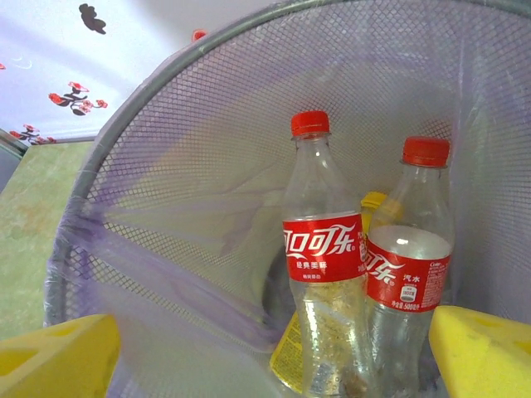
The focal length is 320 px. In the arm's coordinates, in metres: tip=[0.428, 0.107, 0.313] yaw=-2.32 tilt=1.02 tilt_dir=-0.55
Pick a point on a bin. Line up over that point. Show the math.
Bin: pixel (166, 207)
Spot straight below the gripper: (350, 369)
Gap right in the image ≈ -0.103 m
Gap up in the image ≈ 0.101 m
Image right, in the arm's axes = (cos(yaw), sin(yaw)) = (cos(-2.32), sin(-2.32)) = (-0.681, -0.732)
Image up, in the arm's axes = (-sin(yaw), cos(yaw)) = (0.732, -0.681)
Move = gap right × image right + gap up × image up = -0.103 × (-0.681, -0.732) + 0.101 × (0.732, -0.681) = (0.144, 0.007) m
Target = tip + move = (0.428, 0.107) + (0.144, 0.007) = (0.572, 0.114) m
Distance to move = √(0.144² + 0.007²) = 0.144 m
Already lined up (within 0.02 m)? 0.144 ≥ 0.02, so no
